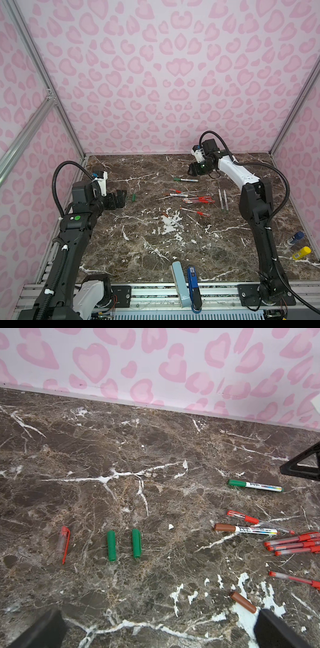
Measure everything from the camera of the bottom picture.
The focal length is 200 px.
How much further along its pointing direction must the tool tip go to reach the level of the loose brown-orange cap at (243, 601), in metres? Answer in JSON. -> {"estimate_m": 0.156}
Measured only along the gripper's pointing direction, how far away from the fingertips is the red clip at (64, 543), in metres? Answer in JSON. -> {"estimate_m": 0.179}
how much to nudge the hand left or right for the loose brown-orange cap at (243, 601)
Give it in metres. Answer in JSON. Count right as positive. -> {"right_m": 0.138}
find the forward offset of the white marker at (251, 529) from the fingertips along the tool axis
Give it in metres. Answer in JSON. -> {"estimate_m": 0.261}
